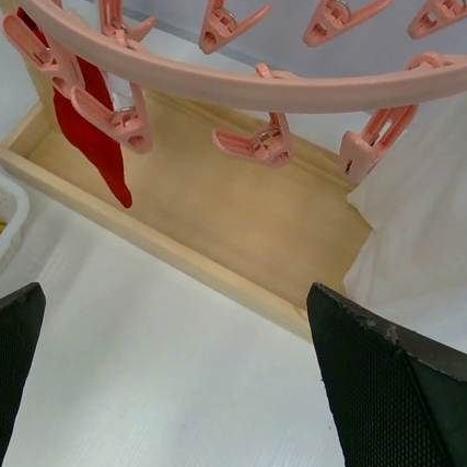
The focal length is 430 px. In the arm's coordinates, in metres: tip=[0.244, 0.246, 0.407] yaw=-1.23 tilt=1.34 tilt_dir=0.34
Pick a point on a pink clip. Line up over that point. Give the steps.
Pink clip: at (220, 26)
Where the gripper would land: (177, 400)
Error right in the image ≈ 0.024 m
Error up in the image ≈ 0.170 m
Image right, in the arm's axes = (cos(yaw), sin(yaw)) = (cos(-1.23), sin(-1.23)) = (0.334, -0.942)
Image up, in the arm's axes = (-sin(yaw), cos(yaw)) = (0.942, 0.334)
Move = error right × image right + error up × image up = 0.024 × (0.334, -0.942) + 0.170 × (0.942, 0.334) = (0.168, 0.034) m
Target = tip + move = (0.244, 0.246) + (0.168, 0.034) = (0.412, 0.280) m
Length of the move = √(0.168² + 0.034²) = 0.171 m
Lined up to begin with (within 0.02 m)? 0.171 ≥ 0.02, so no
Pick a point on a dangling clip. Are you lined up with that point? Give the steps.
Dangling clip: at (448, 9)
Where the gripper would land: (177, 400)
Error right in the image ≈ 0.147 m
Error up in the image ≈ 0.163 m
Image right, in the arm's axes = (cos(yaw), sin(yaw)) = (cos(-1.23), sin(-1.23)) = (0.334, -0.942)
Image up, in the arm's axes = (-sin(yaw), cos(yaw)) = (0.942, 0.334)
Move = error right × image right + error up × image up = 0.147 × (0.334, -0.942) + 0.163 × (0.942, 0.334) = (0.203, -0.084) m
Target = tip + move = (0.244, 0.246) + (0.203, -0.084) = (0.447, 0.162) m
Length of the move = √(0.203² + (-0.084)²) = 0.220 m
Lined up (within 0.02 m)? 0.220 ≥ 0.02, so no
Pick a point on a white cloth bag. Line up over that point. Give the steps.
White cloth bag: at (443, 266)
Where the gripper would land: (177, 400)
Error right in the image ≈ 0.221 m
Error up in the image ≈ 0.085 m
Image right, in the arm's axes = (cos(yaw), sin(yaw)) = (cos(-1.23), sin(-1.23)) = (0.334, -0.942)
Image up, in the arm's axes = (-sin(yaw), cos(yaw)) = (0.942, 0.334)
Move = error right × image right + error up × image up = 0.221 × (0.334, -0.942) + 0.085 × (0.942, 0.334) = (0.154, -0.180) m
Target = tip + move = (0.244, 0.246) + (0.154, -0.180) = (0.398, 0.066) m
Length of the move = √(0.154² + (-0.180)²) = 0.237 m
Lined up to begin with (within 0.02 m)? 0.237 ≥ 0.02, so no
